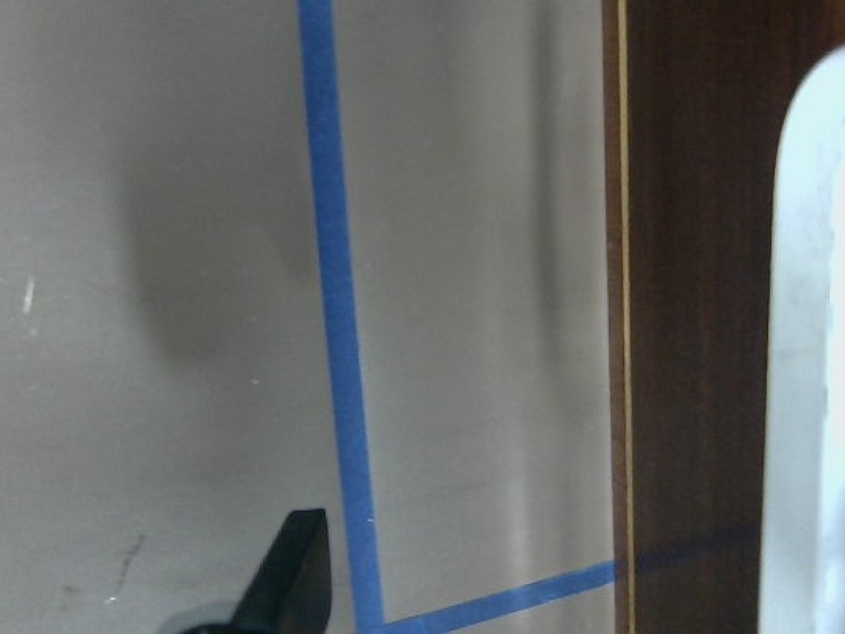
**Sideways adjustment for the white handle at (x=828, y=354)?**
Approximately 4.8 centimeters right.

